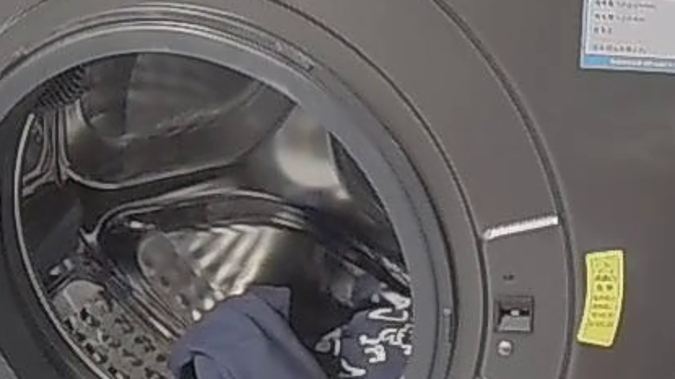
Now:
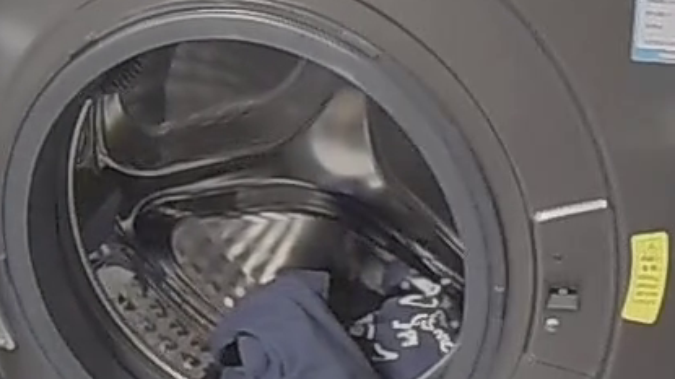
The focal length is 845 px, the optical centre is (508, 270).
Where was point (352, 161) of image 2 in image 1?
[316, 172]
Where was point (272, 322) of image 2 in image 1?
[227, 342]
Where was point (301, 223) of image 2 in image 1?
[270, 235]
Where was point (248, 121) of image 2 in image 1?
[211, 131]
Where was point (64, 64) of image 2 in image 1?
out of view
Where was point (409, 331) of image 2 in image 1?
[377, 346]
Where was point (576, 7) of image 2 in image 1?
[519, 12]
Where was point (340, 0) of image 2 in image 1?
[274, 9]
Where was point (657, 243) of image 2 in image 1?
[612, 261]
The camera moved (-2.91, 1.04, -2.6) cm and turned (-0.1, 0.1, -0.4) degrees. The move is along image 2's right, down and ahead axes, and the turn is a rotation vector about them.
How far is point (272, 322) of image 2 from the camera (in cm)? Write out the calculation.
In image 1: (227, 342)
Lens distortion: too large to triangulate
Depth ≈ 64.1 cm
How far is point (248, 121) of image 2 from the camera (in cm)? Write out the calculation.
In image 1: (211, 131)
Lens distortion: too large to triangulate
Depth ≈ 76.4 cm
